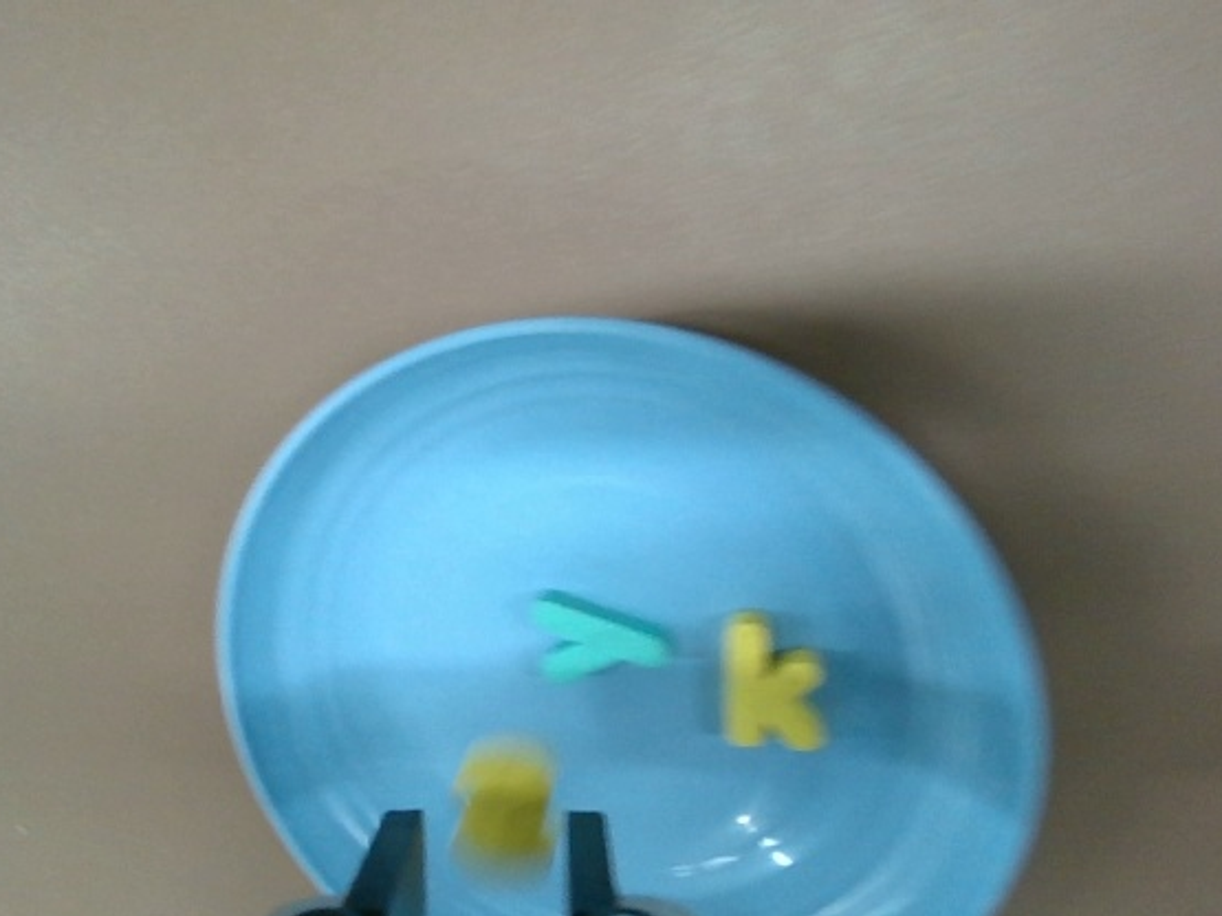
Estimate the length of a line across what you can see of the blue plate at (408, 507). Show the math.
Real span ~ 19.4 cm
Edge pixels: (225, 709), (1026, 625)
Span in pixels = sqrt((1026 - 225)**2 + (709 - 625)**2) = 805 px
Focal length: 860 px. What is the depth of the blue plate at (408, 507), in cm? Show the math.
Distance = focal length * real span / span in pixels = 860 * 19.4 / 805 = 20.7 cm
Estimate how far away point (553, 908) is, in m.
0.242
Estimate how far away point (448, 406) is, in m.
0.196
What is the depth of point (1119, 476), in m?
0.176
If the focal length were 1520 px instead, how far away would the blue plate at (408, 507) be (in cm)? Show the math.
Distance = focal length * real span / span in pixels = 1520 * 19.4 / 805 = 36.6 cm
